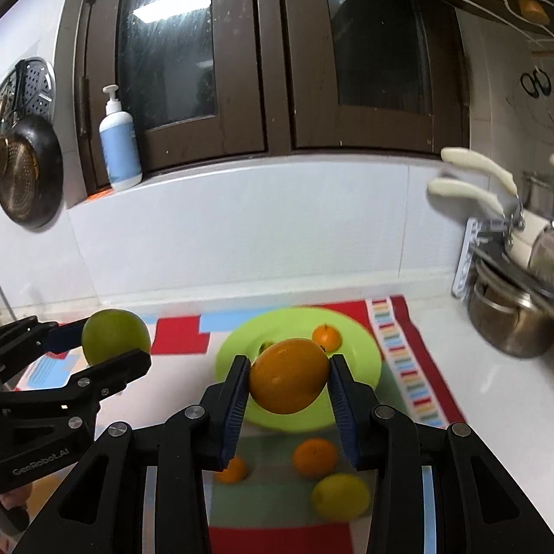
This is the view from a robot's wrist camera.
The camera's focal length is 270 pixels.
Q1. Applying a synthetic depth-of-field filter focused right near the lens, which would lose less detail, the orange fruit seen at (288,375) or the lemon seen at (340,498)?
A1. the orange fruit

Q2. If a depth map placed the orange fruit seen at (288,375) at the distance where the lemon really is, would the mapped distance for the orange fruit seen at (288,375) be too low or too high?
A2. too high

